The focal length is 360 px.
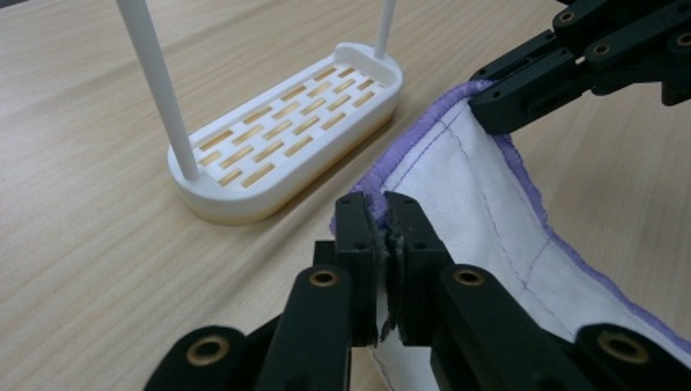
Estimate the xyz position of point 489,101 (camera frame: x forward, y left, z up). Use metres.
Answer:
(0.141, -0.057, 0.038)

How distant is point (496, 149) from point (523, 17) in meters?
0.297

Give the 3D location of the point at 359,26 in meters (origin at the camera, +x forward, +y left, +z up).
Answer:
(0.320, -0.012, 0.154)

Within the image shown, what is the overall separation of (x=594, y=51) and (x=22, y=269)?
25.9 cm

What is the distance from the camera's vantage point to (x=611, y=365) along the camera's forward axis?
0.163ft

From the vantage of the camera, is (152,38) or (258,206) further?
(258,206)

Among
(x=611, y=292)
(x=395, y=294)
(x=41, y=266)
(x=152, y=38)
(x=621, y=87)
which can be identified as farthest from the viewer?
(x=611, y=292)

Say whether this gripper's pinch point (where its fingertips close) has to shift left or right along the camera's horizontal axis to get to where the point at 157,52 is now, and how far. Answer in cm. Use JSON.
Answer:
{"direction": "left", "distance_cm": 7.2}

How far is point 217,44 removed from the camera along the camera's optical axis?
0.280 m

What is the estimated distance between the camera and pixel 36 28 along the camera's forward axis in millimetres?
264

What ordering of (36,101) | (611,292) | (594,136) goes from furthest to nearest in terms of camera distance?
(594,136), (36,101), (611,292)

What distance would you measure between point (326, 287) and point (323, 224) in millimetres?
131

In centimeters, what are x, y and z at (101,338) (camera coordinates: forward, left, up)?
(15.1, 10.5, -6.1)

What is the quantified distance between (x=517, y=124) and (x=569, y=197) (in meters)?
0.117

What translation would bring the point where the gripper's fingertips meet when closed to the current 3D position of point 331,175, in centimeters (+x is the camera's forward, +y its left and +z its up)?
(10.3, 1.8, 2.0)

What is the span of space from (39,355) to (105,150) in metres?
0.113

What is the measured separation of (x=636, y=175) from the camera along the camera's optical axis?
252mm

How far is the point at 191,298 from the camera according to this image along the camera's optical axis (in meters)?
0.165

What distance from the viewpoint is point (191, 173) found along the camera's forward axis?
16.9 cm

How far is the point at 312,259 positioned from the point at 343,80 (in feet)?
0.443

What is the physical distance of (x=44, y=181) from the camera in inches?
7.50

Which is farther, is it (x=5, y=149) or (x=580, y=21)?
(x=5, y=149)

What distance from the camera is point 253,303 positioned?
6.57 inches

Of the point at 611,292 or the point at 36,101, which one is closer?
the point at 611,292

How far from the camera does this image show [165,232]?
0.599ft

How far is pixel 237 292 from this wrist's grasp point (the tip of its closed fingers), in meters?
0.092

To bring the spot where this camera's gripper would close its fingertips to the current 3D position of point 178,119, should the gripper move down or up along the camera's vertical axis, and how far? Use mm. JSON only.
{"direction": "up", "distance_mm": 38}
